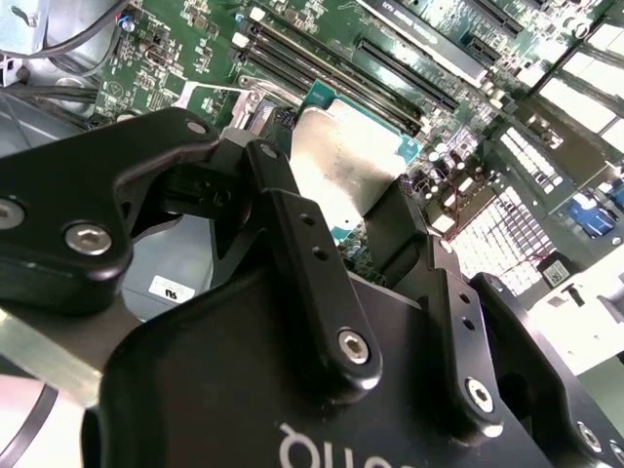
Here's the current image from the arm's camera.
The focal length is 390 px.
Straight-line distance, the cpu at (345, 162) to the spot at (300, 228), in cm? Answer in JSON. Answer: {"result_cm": 6.8}
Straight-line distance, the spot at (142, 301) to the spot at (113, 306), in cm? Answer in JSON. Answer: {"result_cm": 20.7}
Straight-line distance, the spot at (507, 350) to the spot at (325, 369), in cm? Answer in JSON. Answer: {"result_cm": 7.3}
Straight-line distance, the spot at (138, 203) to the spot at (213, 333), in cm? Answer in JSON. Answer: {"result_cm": 4.2}
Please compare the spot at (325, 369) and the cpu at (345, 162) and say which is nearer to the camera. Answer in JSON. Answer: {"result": "spot at (325, 369)"}
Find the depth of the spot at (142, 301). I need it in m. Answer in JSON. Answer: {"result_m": 0.257}
